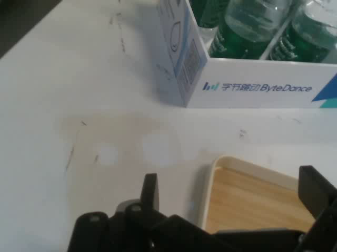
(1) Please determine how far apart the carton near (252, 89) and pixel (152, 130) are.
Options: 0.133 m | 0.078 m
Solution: 0.133 m
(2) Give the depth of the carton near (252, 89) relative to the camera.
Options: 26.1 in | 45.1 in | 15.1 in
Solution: 15.1 in
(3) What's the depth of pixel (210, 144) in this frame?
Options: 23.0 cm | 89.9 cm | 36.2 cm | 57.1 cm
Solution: 36.2 cm
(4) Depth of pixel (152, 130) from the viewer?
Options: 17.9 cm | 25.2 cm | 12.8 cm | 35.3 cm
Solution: 35.3 cm
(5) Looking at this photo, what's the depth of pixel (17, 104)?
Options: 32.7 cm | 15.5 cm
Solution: 32.7 cm
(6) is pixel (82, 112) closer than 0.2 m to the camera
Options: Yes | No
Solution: No
